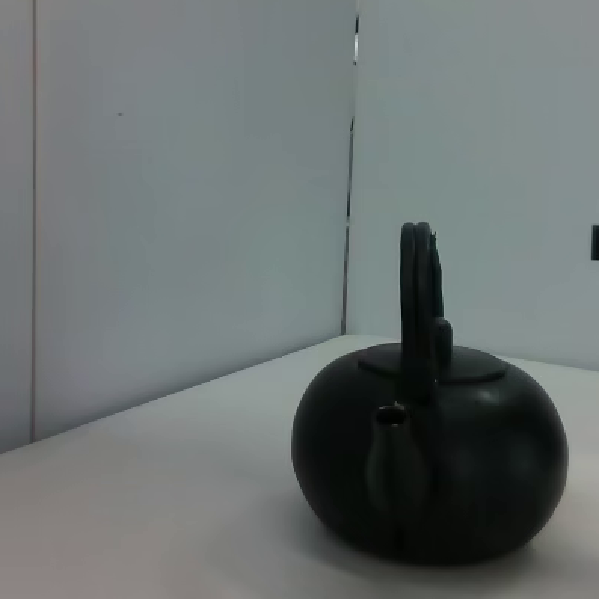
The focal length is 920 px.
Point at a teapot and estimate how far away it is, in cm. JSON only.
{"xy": [430, 444], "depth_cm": 40.0}
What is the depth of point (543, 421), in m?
0.422
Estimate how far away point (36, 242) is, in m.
0.583
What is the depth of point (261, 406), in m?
0.680
